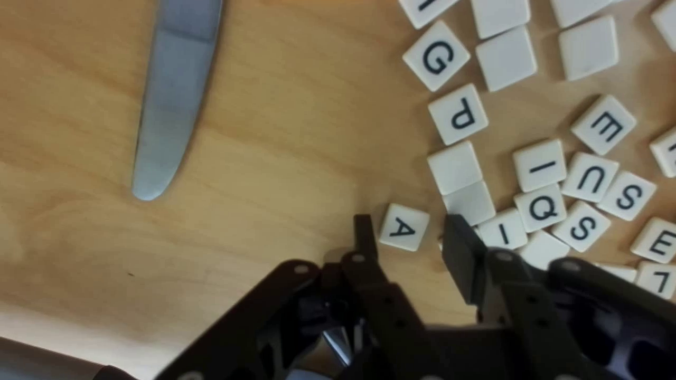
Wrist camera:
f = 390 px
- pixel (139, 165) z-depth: 16.1 centimetres
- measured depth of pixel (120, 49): 14.9 centimetres
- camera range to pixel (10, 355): 17.6 centimetres
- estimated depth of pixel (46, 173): 16.7 centimetres
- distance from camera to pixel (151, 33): 14.6 centimetres
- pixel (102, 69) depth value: 15.1 centimetres
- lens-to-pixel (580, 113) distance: 15.4 centimetres
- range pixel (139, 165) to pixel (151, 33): 5.3 centimetres
